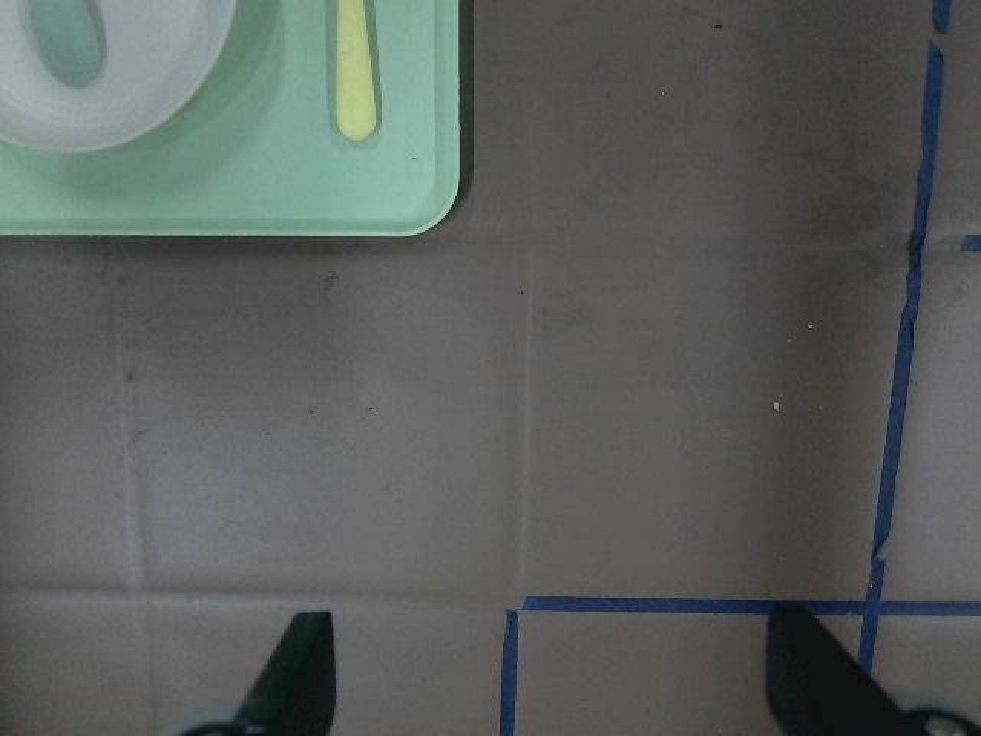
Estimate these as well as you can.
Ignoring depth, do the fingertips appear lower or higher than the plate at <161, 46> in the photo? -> lower
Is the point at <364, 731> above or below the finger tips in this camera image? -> below
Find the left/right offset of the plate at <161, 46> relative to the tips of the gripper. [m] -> 0.20 m to the left
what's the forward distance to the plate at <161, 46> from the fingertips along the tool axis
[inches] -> 11 in
